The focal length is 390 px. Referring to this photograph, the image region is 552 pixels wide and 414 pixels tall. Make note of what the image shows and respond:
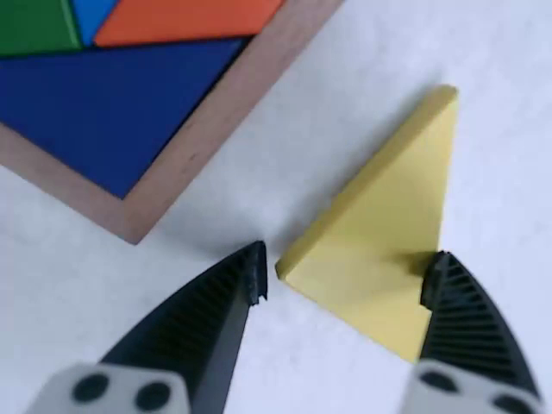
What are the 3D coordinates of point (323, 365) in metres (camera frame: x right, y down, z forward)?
(0.014, 0.058, 0.143)

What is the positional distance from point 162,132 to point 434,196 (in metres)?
0.078

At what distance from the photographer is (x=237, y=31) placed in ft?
0.287

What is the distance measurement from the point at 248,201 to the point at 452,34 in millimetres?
69

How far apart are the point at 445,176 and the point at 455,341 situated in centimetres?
4.6

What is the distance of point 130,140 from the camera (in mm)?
95

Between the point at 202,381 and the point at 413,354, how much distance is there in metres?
0.091

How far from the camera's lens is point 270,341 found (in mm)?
136

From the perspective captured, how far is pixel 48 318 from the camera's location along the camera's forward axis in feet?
0.395

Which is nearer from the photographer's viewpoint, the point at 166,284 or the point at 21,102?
the point at 21,102

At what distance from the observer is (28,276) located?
4.47 inches

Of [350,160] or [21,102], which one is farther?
[350,160]

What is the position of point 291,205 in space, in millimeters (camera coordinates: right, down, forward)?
(2, 0, 116)

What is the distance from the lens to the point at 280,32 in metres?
0.088

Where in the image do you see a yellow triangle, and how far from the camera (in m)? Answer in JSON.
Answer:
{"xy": [383, 258], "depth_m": 0.122}

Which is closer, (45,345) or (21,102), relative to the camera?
(21,102)

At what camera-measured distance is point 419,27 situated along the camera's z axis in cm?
9.7

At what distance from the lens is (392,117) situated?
4.25 inches
